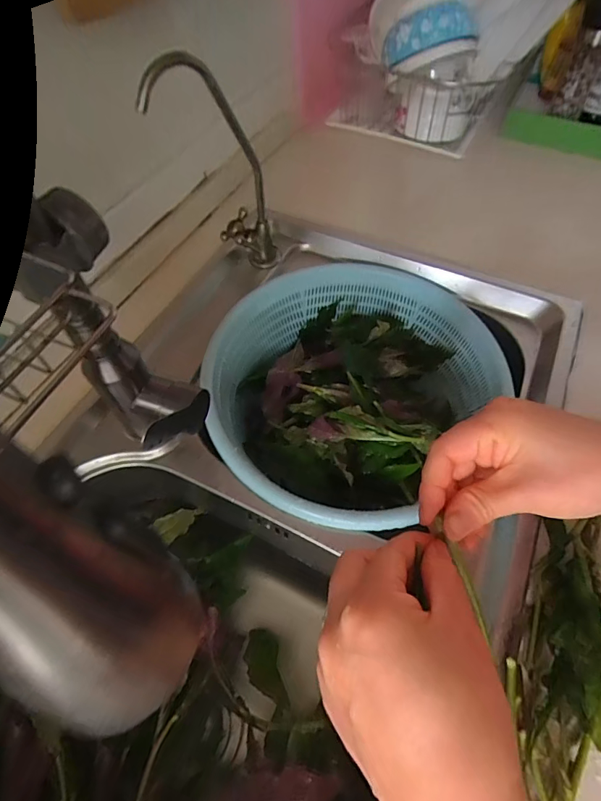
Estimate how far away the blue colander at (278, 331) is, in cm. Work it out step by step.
Endpoints: (201, 386), (513, 386)
Actual size ≈ 36.1 cm
Size in pixels = 513 - 201 = 312 px
Focal length ≈ 430 px
Depth = focal length × actual size / size in pixels = 430 × 36.1 / 312 = 49.8 cm
